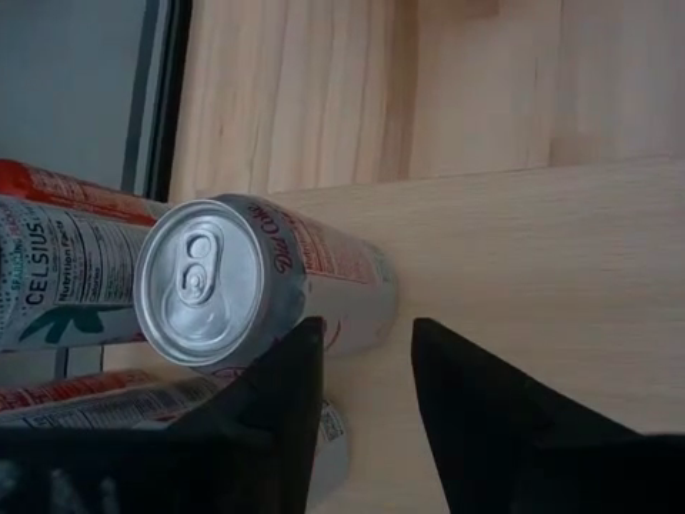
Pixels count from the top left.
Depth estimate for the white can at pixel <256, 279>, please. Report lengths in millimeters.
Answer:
The white can at pixel <256, 279> sits about 144 millimeters away.
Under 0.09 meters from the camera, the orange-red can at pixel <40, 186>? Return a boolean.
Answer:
false
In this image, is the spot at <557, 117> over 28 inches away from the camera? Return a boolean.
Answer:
false
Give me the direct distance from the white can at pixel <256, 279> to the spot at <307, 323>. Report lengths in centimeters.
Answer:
I'd say 4.7 centimeters.
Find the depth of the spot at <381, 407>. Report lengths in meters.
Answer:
It's about 0.243 meters away.
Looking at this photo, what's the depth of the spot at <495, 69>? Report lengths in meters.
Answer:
The depth is 0.381 meters.
